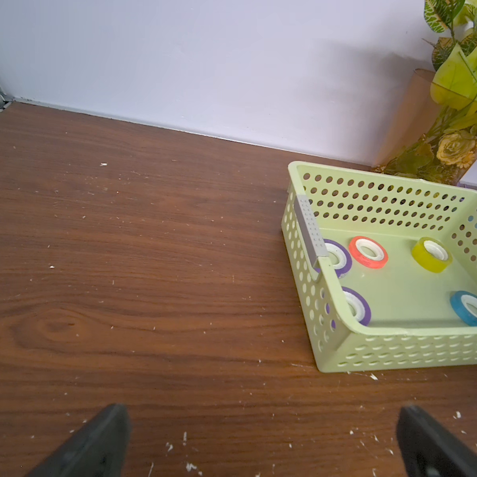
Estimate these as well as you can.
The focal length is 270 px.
In the left-right direction, the boxed orange-red roll at x=368, y=252 is displaced from the claw by 0.144 m to the right.
Ignoring sideways offset, the boxed orange-red roll at x=368, y=252 is ahead of the fingertips along the gripper's pointing direction by 0.268 m.
Measured against the claw, the yellow roll at x=431, y=254 lies right.
Along the tool axis, the blue roll at x=473, y=307 sits beyond the tool tip by 0.214 m.
Only counting the approach direction, the yellow roll at x=431, y=254 is forward of the fingertip plane by 0.265 m.
